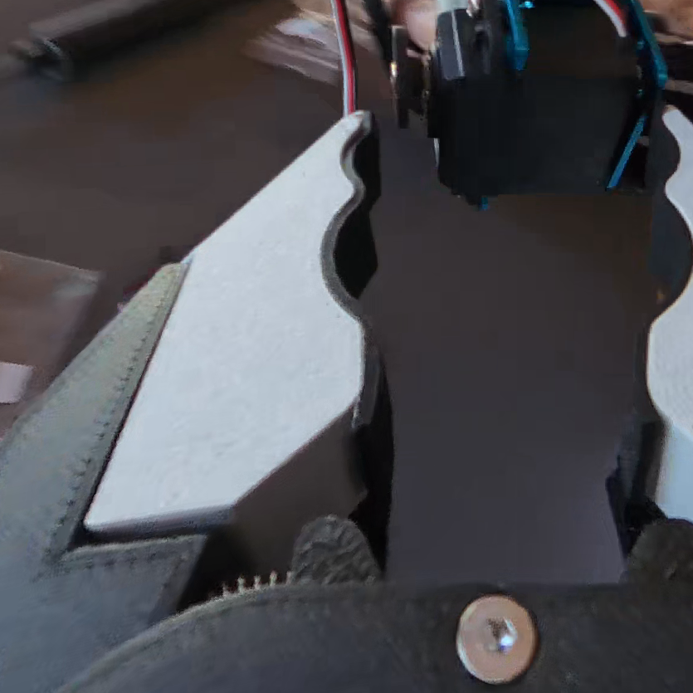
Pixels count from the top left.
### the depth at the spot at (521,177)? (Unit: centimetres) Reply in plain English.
I'd estimate 13.4 cm.

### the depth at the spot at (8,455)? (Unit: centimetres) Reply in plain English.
I'd estimate 8.3 cm.

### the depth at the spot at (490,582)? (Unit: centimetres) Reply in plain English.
I'd estimate 20.4 cm.

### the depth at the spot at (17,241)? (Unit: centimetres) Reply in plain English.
I'd estimate 21.2 cm.

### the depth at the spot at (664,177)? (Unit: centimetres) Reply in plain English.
I'd estimate 10.1 cm.

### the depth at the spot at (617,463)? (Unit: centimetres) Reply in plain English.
I'd estimate 23.9 cm.

